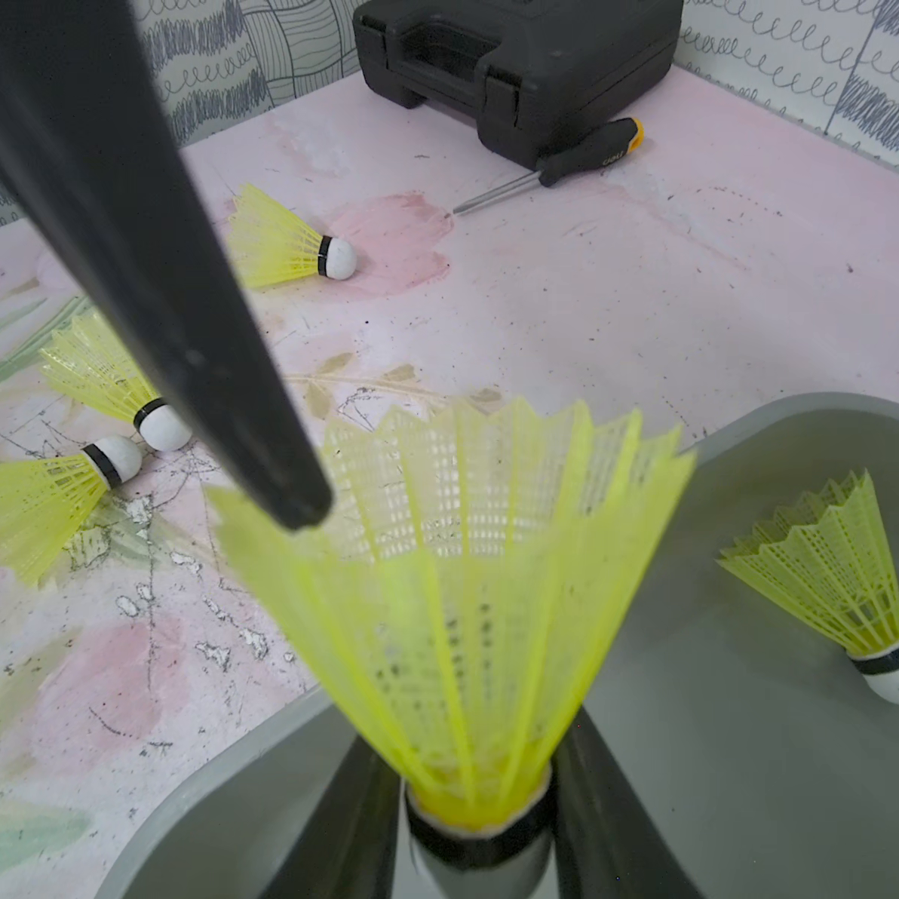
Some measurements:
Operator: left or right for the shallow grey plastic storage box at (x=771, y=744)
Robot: Right.
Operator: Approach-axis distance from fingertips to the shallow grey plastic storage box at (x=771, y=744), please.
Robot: 6.7 cm.
